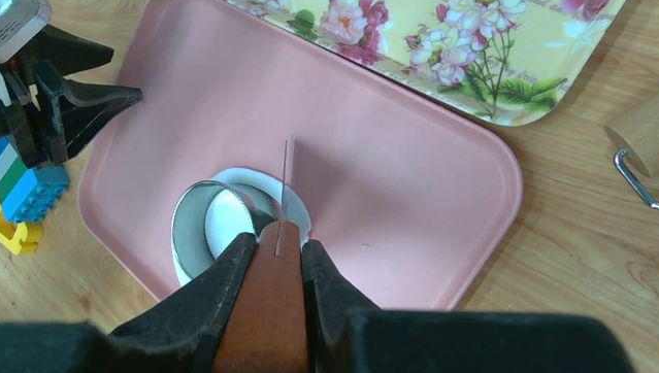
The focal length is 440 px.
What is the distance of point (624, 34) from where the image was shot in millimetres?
219

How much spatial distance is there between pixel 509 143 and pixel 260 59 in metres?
0.169

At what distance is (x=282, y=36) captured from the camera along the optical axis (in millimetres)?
296

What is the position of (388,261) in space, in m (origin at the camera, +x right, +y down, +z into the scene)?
(0.034, 0.044, 0.266)

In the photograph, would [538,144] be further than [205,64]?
No

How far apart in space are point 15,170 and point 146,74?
0.535 feet

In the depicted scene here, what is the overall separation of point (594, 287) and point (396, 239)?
0.100 metres

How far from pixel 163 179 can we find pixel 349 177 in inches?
6.29

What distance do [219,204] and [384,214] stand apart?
121 mm

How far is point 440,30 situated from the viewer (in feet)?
0.828

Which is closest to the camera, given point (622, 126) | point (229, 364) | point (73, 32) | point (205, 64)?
point (229, 364)

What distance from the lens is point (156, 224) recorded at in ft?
1.139

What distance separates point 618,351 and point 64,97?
275mm

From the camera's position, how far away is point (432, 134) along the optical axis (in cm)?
25.3

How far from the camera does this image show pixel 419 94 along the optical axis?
0.832 ft

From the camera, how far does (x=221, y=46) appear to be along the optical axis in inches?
12.56

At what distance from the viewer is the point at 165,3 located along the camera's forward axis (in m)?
0.341

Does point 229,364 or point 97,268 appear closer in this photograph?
point 229,364

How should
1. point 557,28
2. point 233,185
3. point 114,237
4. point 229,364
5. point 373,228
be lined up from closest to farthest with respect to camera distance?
1. point 229,364
2. point 557,28
3. point 373,228
4. point 233,185
5. point 114,237

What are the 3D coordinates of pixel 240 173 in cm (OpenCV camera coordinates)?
(-6.3, -0.9, 30.7)

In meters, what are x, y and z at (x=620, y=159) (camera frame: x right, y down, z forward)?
(0.130, -0.012, 0.206)

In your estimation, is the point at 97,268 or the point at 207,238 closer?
the point at 207,238

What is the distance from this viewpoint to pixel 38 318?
0.423 meters
